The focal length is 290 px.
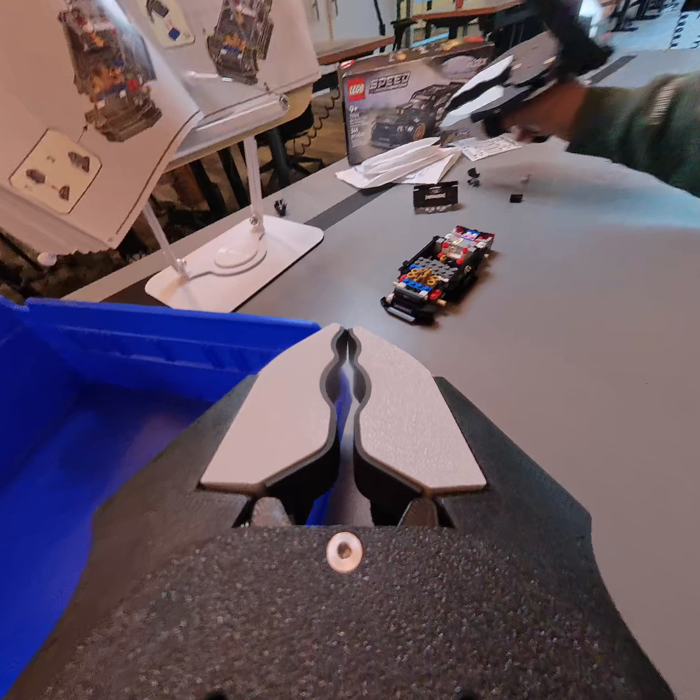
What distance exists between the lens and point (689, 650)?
14.1 centimetres

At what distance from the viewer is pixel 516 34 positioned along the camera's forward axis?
2967mm

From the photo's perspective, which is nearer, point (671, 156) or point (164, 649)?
point (164, 649)

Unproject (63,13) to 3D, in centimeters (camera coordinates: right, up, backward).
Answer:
(-18.3, 21.6, -18.8)

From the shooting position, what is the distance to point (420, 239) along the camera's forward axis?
1.317 ft

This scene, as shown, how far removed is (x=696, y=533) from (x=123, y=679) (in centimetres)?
27.1

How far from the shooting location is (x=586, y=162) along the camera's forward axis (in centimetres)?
48.2

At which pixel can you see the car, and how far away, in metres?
[439, 273], 0.312 metres

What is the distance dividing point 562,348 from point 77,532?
41.0 cm

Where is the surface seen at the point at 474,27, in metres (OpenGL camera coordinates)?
(1.650, 4.291, -3.904)

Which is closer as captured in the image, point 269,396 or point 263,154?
point 269,396

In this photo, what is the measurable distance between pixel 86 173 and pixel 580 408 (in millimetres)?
401

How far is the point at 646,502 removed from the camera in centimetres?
18.1

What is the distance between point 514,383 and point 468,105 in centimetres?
40.1

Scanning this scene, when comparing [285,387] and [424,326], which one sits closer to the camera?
[285,387]

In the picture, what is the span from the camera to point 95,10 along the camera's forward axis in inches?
7.73

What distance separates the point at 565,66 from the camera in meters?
0.334

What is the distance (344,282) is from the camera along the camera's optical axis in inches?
14.23
